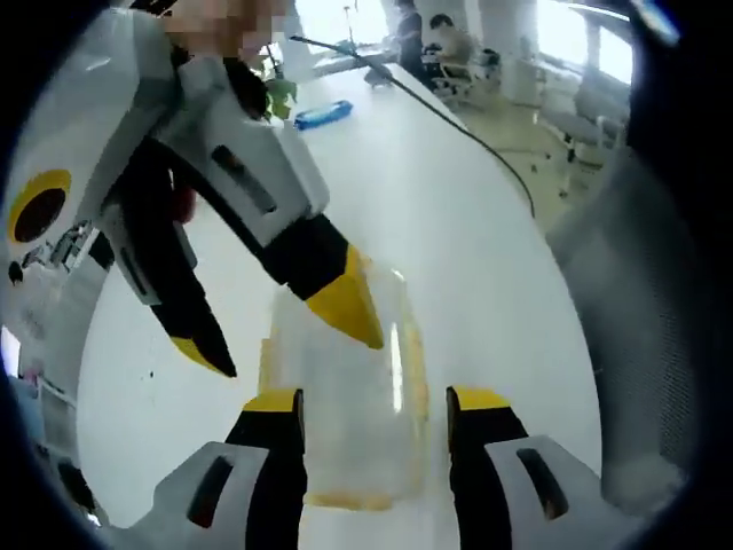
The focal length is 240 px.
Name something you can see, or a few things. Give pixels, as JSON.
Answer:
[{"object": "yellow latch", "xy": [345, 501]}, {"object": "black cable", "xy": [431, 107]}]

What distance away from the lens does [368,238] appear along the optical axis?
12.28 inches

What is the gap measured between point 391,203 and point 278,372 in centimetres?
26.8

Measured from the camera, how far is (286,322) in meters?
0.266

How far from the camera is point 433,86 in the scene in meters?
2.128

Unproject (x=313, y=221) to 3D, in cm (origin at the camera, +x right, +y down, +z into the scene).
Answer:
(-2.0, -1.8, 7.6)

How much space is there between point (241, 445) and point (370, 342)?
2.75 inches

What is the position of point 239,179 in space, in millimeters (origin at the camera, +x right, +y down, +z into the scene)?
(-40, -29, 61)

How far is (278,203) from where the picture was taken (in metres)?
0.066

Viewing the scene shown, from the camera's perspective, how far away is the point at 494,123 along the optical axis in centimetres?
199.0

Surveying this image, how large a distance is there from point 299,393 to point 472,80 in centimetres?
306.9

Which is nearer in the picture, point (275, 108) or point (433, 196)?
point (433, 196)

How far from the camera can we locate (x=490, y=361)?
0.203 metres

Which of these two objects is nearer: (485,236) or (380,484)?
(380,484)

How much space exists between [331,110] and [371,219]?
0.482m

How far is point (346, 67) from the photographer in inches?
67.01

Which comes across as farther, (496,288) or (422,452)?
(496,288)

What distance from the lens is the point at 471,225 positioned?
296mm
